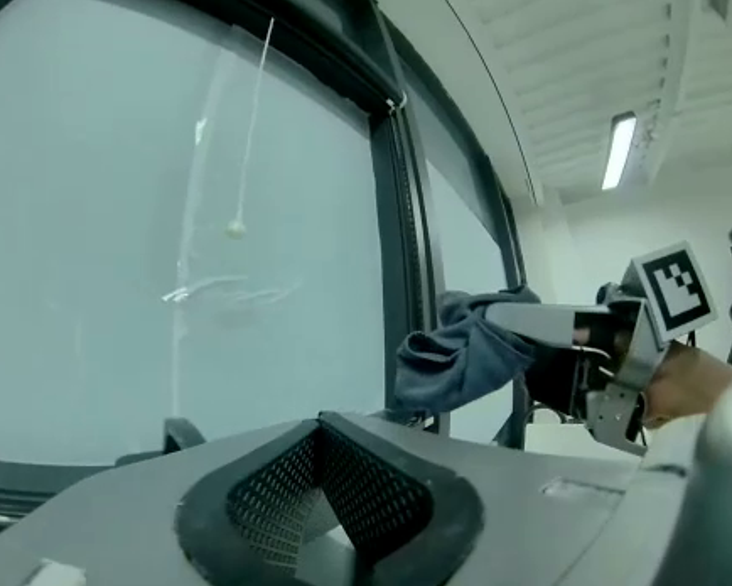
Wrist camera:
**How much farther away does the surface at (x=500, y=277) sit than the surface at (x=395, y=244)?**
107.3 cm

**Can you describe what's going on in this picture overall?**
A hand-held gripper device with a black-and-white square marker on it is holding a bluish-grey cloth near a large dark-framed window. Another gripper's grey body and dark mesh-like jaws fill the bottom of the view. A thin cord with a small pale ball at its end hangs in front of the glass.

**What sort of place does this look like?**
It looks like an indoor room with pale walls, a white ceiling and large dark-framed windows.

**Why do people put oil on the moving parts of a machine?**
Oil reduces friction between the parts, so they move smoothly and wear out more slowly.

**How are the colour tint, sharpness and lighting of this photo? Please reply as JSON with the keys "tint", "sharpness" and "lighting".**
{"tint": "greenish", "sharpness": "slightly soft", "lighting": "bright window area with a lit ceiling lamp"}

